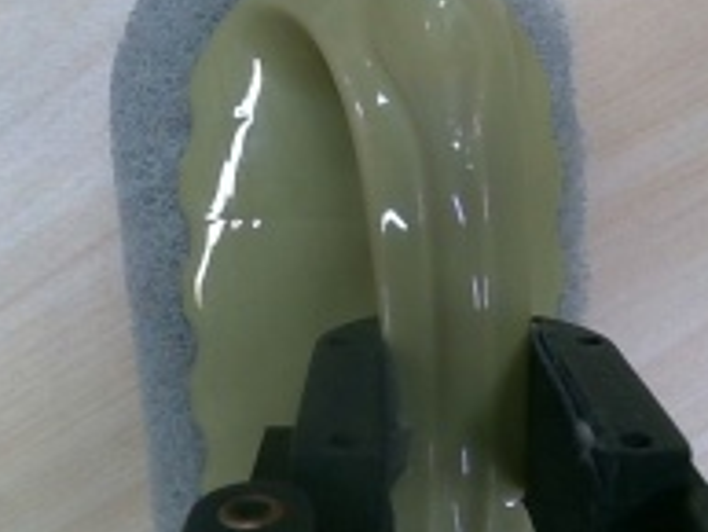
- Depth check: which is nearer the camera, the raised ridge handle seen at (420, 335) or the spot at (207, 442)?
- The raised ridge handle seen at (420, 335)
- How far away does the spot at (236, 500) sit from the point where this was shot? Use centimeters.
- 7.2 cm
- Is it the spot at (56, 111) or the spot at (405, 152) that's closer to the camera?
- The spot at (405, 152)
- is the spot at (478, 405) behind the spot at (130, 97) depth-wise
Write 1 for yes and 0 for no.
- 0
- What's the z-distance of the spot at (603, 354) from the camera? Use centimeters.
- 9.6 cm
